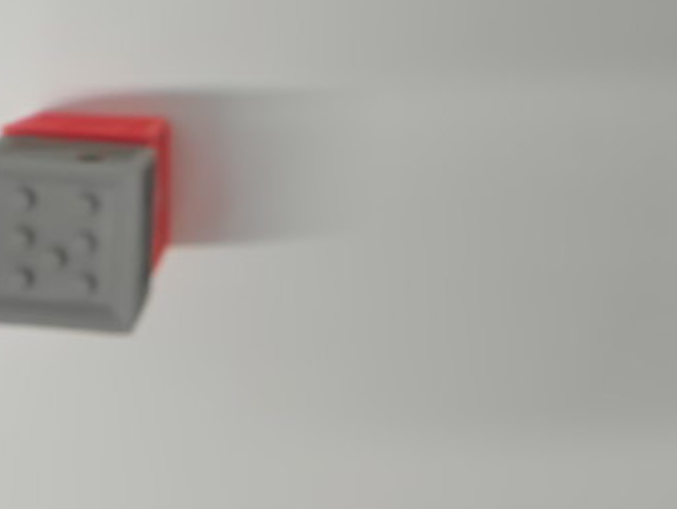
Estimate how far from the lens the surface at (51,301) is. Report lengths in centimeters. 32.6cm.
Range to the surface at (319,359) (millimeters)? 440mm.
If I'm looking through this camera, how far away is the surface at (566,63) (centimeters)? 42.0cm.
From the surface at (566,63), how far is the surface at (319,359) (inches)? 6.1in.
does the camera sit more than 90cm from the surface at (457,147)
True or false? False.
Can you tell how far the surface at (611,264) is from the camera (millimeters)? 438mm.
